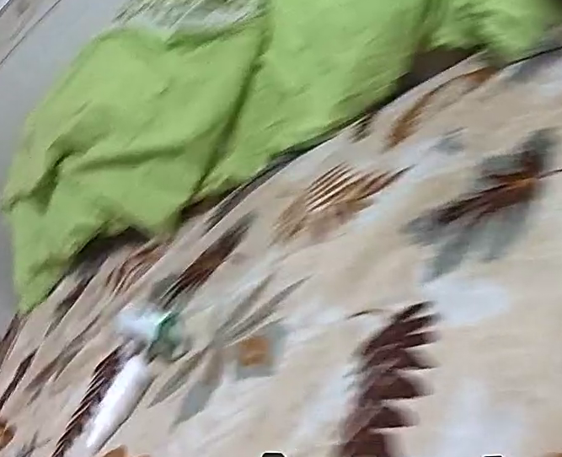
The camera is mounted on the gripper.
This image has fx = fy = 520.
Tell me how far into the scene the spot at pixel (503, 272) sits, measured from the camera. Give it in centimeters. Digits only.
30.7
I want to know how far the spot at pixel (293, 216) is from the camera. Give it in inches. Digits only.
22.6
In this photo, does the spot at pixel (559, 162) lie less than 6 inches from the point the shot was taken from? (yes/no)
no
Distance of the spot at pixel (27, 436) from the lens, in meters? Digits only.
0.579
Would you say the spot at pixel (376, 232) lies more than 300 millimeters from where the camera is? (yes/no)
yes
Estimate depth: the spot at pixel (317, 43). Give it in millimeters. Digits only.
707
